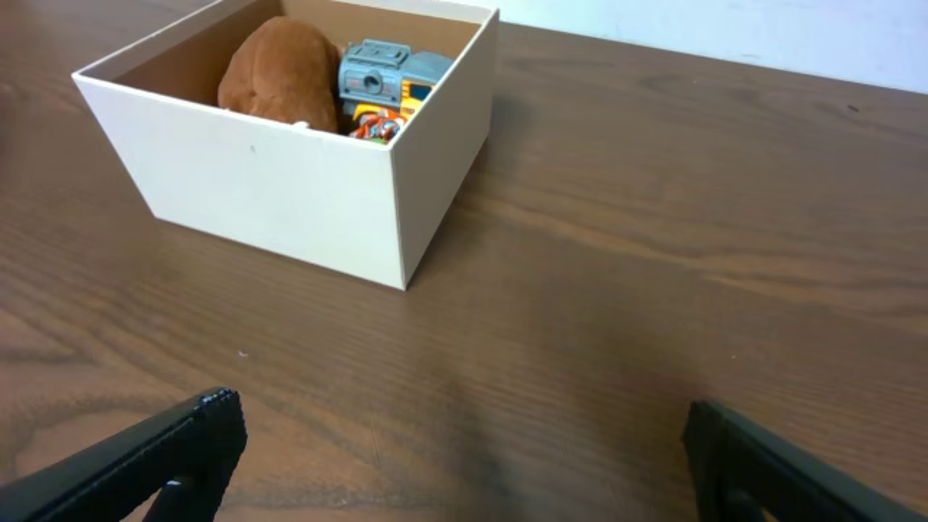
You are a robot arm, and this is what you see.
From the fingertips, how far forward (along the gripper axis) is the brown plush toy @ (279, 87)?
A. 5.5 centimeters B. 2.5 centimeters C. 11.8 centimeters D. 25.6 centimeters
D. 25.6 centimeters

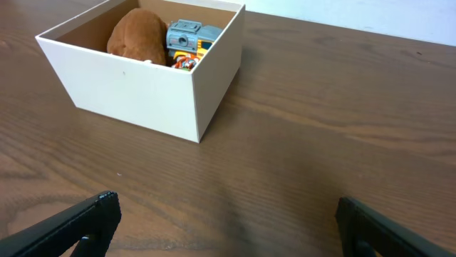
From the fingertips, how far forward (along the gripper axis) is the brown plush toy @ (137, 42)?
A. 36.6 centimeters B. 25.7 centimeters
B. 25.7 centimeters

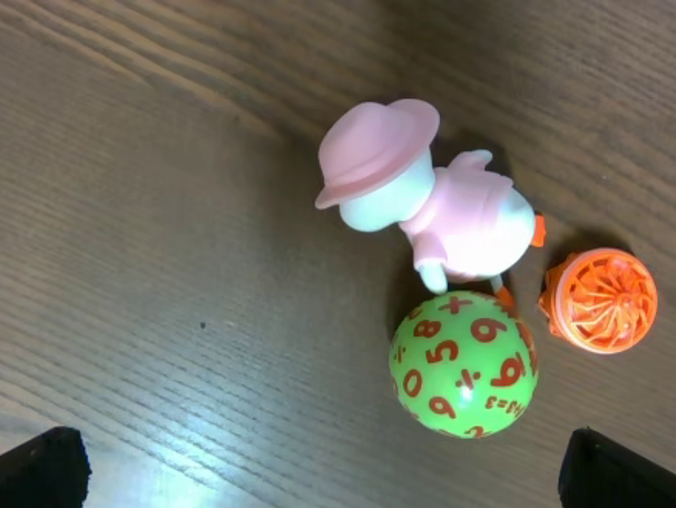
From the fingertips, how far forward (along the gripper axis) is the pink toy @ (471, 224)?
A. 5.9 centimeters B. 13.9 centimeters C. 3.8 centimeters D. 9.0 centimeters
B. 13.9 centimeters

